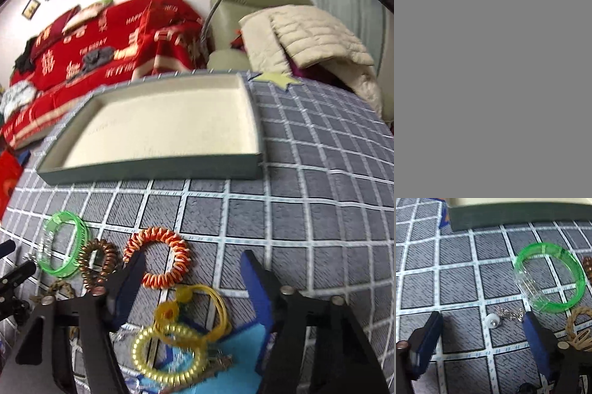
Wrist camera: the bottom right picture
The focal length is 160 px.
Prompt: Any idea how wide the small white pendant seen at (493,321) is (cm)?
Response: 1.3

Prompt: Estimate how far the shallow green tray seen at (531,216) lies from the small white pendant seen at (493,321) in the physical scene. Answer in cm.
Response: 13.7

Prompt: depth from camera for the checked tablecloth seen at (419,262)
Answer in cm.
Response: 15.8

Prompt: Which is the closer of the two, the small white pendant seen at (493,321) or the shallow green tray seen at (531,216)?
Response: small white pendant

